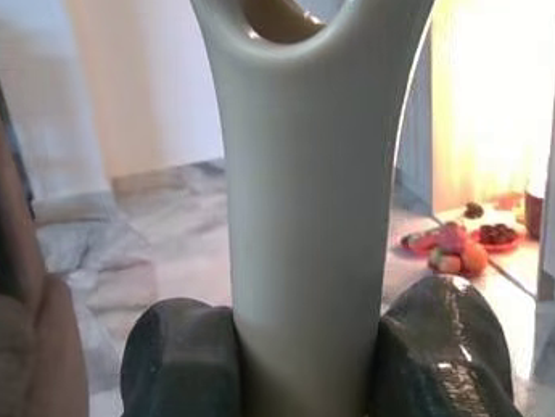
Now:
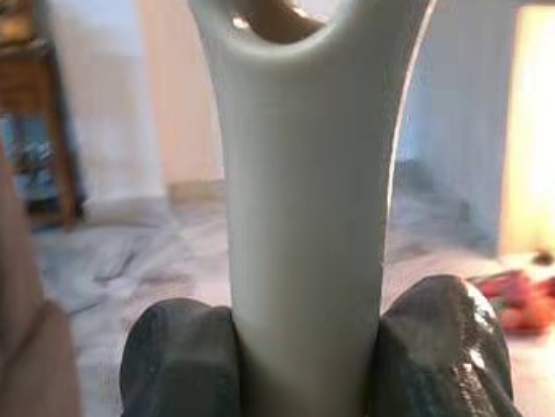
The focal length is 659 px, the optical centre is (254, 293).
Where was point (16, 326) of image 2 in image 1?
[33, 292]
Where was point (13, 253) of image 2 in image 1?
[25, 226]
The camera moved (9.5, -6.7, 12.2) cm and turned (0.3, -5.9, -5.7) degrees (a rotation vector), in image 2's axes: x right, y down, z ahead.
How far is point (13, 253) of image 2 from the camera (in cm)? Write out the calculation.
In image 1: (25, 226)
Lens distortion: small
Corrected for the turn = (25, 226) rotated by (-0.3, 5.9, 5.7) degrees = (106, 213)
Parallax in x = 106 − 13 = 93 px
Pixels from centre = 106 − 254 = -148 px
Depth = (focal length × move right − pixels from centre × move ahead) / parallax = (659 × 9.5 − (-148) × 12.2) / 93 = (6260.5 − (-1805.6)) / 93 = 8066.1 / 93 = 86.7 cm
